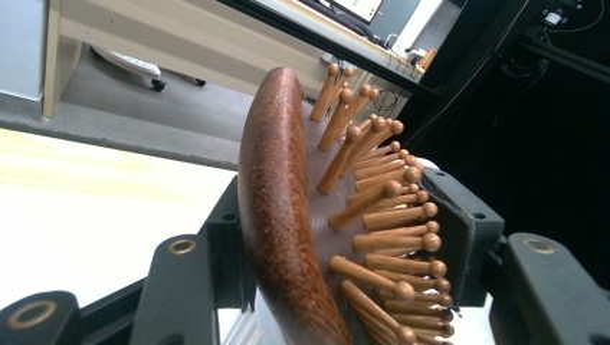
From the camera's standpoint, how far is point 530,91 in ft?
3.97

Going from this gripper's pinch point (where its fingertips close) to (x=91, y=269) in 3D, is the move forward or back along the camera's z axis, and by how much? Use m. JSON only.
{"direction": "forward", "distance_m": 0.083}

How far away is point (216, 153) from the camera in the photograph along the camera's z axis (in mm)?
1468

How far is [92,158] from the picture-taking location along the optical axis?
11.48 inches

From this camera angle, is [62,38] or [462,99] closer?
[62,38]

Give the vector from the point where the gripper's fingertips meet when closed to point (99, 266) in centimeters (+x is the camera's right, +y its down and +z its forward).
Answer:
(-14.3, 5.4, 8.7)

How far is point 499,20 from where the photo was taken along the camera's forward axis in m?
1.14

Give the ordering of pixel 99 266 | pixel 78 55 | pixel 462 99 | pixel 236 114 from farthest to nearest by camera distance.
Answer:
pixel 236 114 > pixel 78 55 > pixel 462 99 > pixel 99 266

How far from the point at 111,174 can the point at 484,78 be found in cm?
134.5

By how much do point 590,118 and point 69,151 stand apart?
55.15 inches

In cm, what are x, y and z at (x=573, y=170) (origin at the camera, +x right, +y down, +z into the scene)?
(92.6, -0.8, 107.2)

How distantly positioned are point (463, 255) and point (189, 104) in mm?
1811

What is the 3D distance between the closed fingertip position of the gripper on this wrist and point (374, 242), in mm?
33

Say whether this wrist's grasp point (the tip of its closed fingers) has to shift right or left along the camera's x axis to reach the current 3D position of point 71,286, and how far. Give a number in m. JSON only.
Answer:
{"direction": "left", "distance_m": 0.148}

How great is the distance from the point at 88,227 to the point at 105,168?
8.9cm

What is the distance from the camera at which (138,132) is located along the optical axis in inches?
51.81

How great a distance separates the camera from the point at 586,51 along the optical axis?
1061 mm

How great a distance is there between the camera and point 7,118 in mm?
1048

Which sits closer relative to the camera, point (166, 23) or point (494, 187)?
point (166, 23)

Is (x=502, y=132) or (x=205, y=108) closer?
(x=502, y=132)

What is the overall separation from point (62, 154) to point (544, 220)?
139.1 cm

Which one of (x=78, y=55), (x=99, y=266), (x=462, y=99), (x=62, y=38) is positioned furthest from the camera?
(x=78, y=55)

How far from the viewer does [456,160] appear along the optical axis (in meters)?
1.43

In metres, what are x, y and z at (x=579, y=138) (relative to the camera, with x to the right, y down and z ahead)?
(0.940, -0.117, 1.065)

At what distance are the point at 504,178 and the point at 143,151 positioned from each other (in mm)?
1462

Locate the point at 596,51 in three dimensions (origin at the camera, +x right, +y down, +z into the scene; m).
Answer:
(0.970, -0.407, 1.038)

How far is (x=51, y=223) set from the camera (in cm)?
20.8
